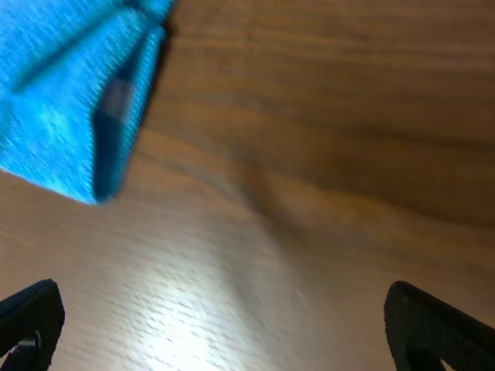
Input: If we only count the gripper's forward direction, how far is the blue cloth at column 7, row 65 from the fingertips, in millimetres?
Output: 113
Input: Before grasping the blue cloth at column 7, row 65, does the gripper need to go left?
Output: yes
